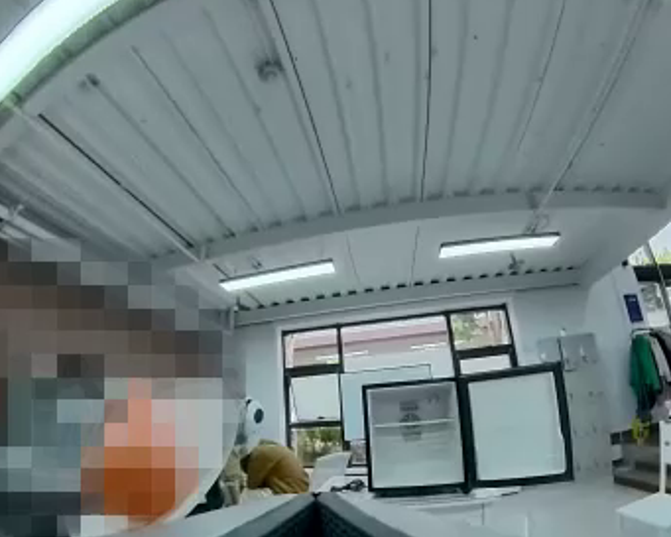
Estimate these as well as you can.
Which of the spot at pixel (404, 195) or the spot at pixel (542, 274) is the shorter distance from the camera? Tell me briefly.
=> Going with the spot at pixel (404, 195).
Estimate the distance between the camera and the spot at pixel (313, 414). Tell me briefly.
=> It's about 4.01 m away.
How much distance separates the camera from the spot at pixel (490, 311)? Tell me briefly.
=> About 4.09 m.
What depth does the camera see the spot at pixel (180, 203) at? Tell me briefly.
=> About 2.36 m from the camera.
